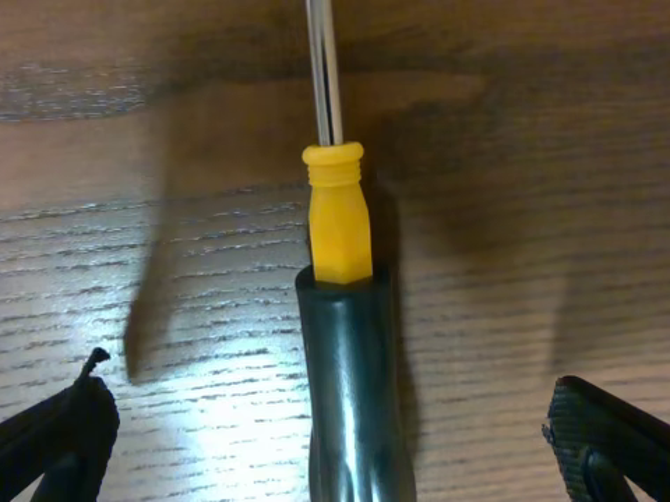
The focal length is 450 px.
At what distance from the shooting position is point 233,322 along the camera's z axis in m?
0.10

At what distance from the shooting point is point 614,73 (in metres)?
0.08

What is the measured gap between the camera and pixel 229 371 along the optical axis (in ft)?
0.34

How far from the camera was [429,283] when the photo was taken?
95 mm

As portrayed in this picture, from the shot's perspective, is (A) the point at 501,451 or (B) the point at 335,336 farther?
(A) the point at 501,451

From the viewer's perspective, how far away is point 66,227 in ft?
0.30

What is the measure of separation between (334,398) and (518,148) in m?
0.06

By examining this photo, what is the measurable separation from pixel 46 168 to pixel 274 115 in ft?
0.15

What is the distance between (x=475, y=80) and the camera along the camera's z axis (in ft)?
0.27

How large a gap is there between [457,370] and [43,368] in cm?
9.4

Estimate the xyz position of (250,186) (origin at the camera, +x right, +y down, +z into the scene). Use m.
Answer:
(-0.016, -0.013, 0.088)

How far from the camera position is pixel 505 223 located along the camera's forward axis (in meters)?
0.09

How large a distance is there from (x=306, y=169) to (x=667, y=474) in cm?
7.4

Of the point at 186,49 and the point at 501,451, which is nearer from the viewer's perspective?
the point at 186,49

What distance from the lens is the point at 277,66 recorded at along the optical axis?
81 millimetres

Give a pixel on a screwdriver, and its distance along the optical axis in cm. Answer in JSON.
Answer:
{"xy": [339, 225], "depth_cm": 7.9}

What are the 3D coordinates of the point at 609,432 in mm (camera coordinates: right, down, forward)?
(45, 30, 75)
